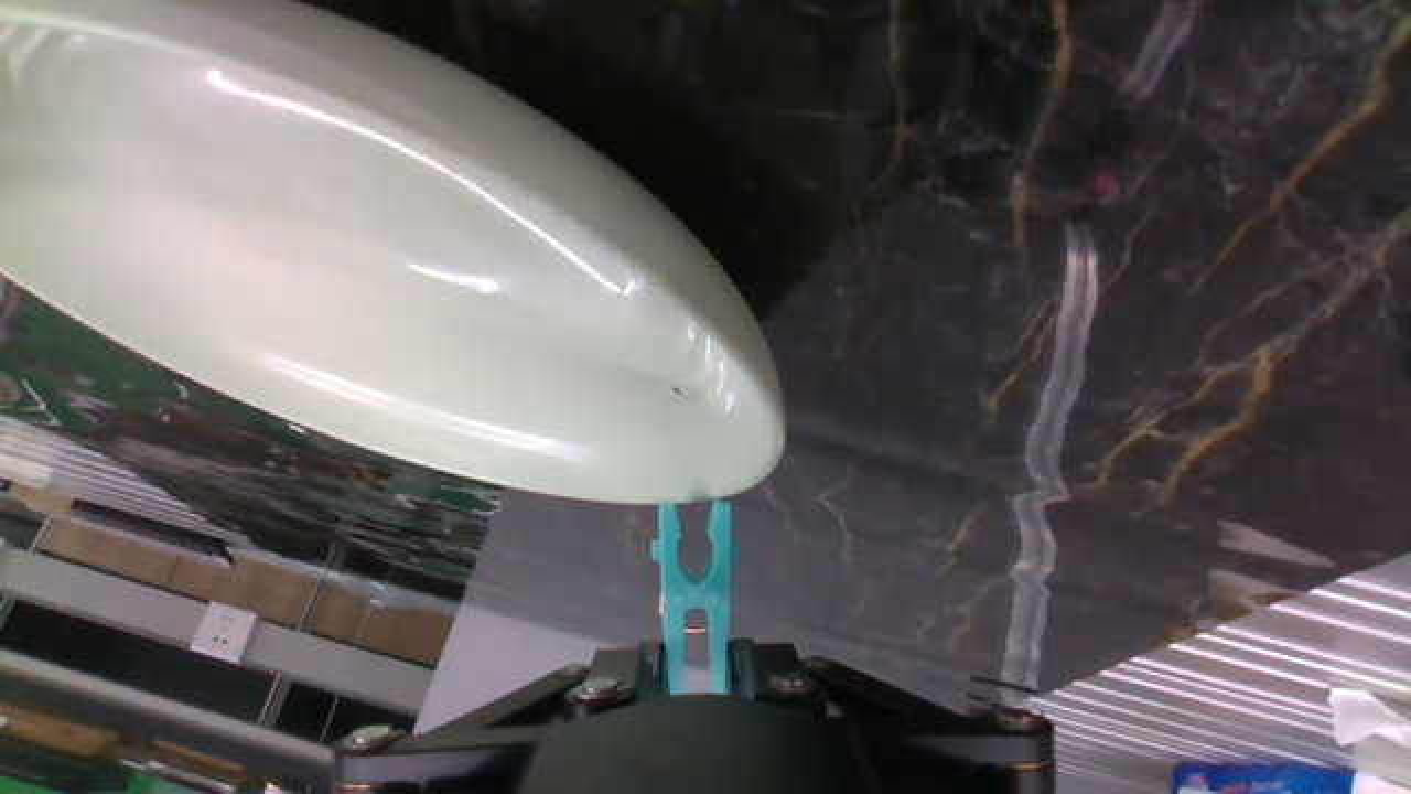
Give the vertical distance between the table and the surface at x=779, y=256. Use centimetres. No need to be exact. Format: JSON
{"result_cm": 0}

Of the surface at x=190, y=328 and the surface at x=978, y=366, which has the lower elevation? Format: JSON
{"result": "surface at x=978, y=366"}

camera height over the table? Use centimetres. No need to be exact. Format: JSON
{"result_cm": 10}

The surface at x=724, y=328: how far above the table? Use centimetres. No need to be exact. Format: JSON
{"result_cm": 3}

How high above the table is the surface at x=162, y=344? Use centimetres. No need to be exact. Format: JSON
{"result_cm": 3}

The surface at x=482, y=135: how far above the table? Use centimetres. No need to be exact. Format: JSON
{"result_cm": 3}

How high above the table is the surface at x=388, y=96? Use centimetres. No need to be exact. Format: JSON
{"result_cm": 3}

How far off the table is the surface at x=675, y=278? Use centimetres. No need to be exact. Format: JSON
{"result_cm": 3}

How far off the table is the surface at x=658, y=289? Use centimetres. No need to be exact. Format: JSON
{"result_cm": 3}

